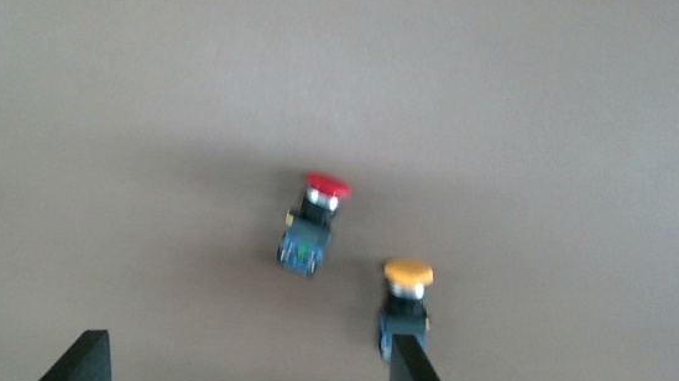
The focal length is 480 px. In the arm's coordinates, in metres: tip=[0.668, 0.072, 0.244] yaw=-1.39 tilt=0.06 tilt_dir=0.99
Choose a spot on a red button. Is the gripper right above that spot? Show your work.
Red button: at (311, 219)
Going straight down, the gripper lands at: (284, 220)
Error right in the picture: about 0.021 m
Error up in the picture: about 0.004 m
Picture right, in the arm's axes = (cos(yaw), sin(yaw)) = (cos(-1.39), sin(-1.39)) = (0.180, -0.984)
Picture up, in the arm's axes = (-sin(yaw), cos(yaw)) = (0.984, 0.180)
Move = error right * picture right + error up * picture up = 0.021 * (0.180, -0.984) + 0.004 * (0.984, 0.180) = (0.008, -0.020) m
Goal = tip + move = (0.668, 0.072) + (0.008, -0.020) = (0.676, 0.052) m
Distance to move = sqrt(0.008^2 + (-0.020)^2) = 0.022 m
Lined up (within 0.02 m)? 0.022 >= 0.02, so no
